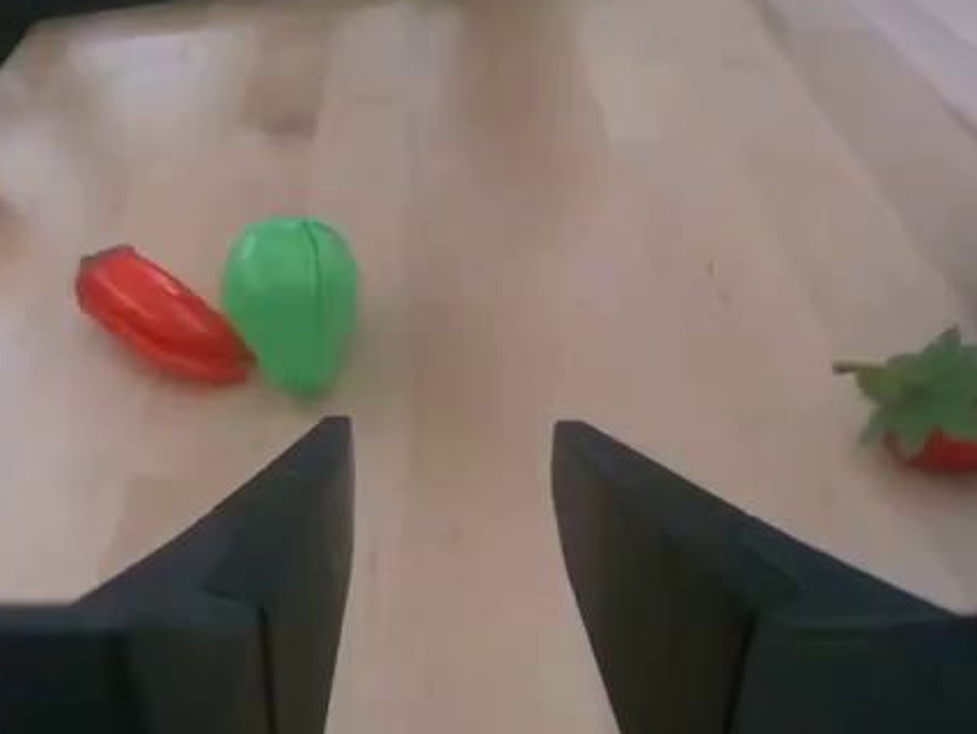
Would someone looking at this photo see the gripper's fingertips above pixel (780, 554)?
Yes.

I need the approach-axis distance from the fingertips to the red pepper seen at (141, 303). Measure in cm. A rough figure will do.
17 cm ahead.

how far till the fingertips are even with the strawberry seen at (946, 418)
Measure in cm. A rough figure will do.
Close to 8 cm.

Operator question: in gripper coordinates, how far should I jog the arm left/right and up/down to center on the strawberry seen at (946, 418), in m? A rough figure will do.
It's 0.14 m to the right and 0.03 m down.

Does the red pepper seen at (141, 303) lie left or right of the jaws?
From what I can see, left.

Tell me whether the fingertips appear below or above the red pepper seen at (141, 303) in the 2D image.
In the 2D image, the fingertips are below the red pepper seen at (141, 303).

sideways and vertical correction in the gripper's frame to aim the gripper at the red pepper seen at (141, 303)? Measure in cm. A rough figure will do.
The sideways and vertical offset from the gripper's axis to the red pepper seen at (141, 303) is 10 cm to the left and 3 cm down.

